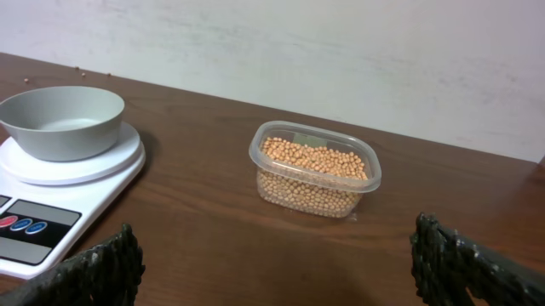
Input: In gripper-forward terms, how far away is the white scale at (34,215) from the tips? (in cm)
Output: 13.5
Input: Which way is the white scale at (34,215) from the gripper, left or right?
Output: left
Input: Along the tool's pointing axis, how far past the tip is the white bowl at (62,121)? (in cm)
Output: 26.2
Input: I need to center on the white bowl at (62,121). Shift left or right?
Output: left
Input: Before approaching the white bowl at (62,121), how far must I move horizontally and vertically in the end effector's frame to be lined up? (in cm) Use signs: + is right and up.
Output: [-26.8, -3.9]
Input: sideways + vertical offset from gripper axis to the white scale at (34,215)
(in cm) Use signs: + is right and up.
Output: [-22.2, -9.0]
